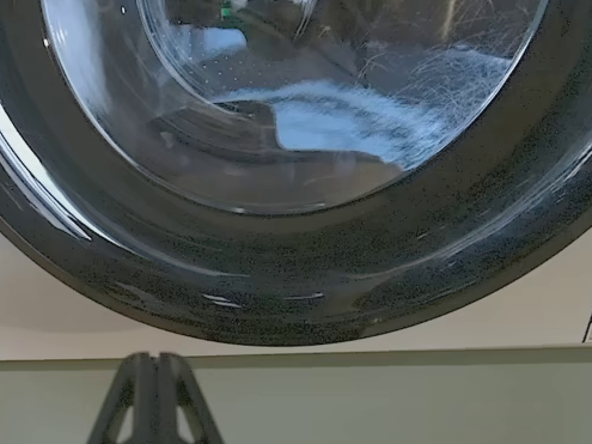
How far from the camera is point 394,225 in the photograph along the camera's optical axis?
1.420 feet

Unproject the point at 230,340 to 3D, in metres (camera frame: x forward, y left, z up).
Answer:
(0.433, 0.048, -0.089)

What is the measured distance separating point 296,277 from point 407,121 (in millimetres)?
126

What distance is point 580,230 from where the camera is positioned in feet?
1.337

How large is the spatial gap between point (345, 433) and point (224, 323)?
201mm

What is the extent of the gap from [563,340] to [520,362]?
3.5cm

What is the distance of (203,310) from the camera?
42.8cm

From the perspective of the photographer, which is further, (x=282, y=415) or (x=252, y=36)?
(x=282, y=415)

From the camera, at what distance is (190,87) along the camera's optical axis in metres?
0.404

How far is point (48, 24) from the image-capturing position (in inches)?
14.91

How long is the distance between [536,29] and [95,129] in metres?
0.281

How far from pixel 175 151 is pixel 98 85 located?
0.231 feet

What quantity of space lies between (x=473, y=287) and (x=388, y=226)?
69 millimetres

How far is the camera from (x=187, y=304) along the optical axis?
426 millimetres

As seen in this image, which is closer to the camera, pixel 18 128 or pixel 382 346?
pixel 18 128

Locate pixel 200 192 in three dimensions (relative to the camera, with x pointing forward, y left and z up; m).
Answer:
(0.433, 0.070, 0.022)

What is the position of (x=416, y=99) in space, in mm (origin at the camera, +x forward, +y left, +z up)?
(410, -74, 77)

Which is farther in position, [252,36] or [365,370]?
[365,370]

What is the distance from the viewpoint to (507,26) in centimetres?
38.8

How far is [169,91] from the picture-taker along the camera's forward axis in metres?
0.405

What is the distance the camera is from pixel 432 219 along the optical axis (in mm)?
431
